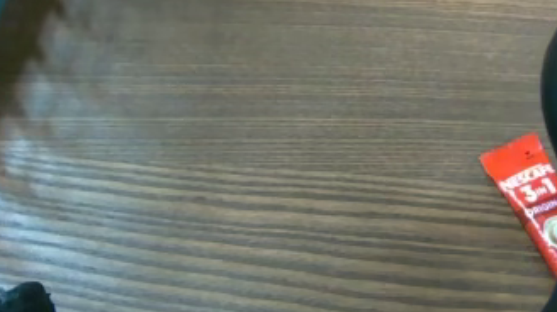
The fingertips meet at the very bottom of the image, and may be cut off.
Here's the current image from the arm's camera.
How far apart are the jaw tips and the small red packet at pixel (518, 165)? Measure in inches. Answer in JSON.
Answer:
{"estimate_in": 8.5}
